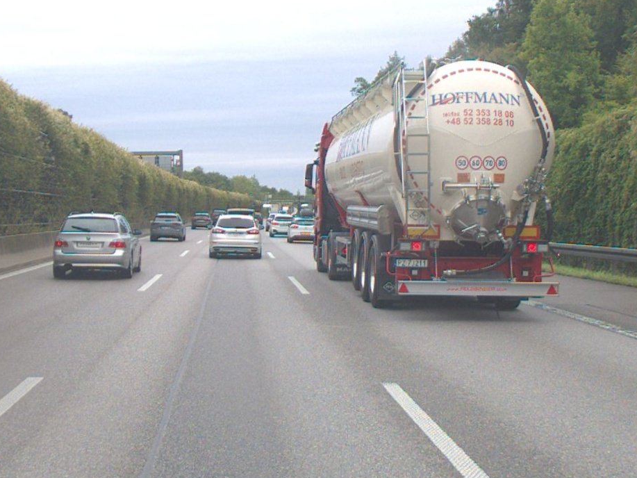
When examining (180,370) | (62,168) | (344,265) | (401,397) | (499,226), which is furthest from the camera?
(62,168)

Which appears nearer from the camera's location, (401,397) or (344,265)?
(401,397)

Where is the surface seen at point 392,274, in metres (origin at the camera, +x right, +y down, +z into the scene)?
(1.16, 0.53, 17.69)

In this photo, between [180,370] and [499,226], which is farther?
[499,226]

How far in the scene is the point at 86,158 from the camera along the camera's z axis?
4650 cm

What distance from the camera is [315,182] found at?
102 feet

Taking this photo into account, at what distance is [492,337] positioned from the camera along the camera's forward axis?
14231 millimetres

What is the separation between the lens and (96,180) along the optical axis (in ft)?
162

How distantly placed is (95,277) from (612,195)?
16.7 meters

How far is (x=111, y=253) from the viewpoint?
78.5ft

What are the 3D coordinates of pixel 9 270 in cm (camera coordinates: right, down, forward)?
(-778, 77, 2788)

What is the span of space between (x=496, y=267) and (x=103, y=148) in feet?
130

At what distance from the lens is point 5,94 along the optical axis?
31.0m

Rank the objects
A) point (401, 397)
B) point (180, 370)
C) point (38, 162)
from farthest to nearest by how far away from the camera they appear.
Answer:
point (38, 162), point (180, 370), point (401, 397)

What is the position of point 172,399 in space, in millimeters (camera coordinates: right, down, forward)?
(-1204, 1254, 9212)

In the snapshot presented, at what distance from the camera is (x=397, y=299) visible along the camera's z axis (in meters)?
17.5

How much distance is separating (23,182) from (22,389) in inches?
1019

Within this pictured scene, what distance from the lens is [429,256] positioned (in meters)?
17.5

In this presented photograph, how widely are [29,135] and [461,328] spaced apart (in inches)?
905

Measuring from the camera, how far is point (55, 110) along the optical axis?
40880mm

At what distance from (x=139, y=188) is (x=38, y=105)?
3790 centimetres

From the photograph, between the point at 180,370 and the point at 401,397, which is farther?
the point at 180,370

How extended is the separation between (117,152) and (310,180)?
97.3ft
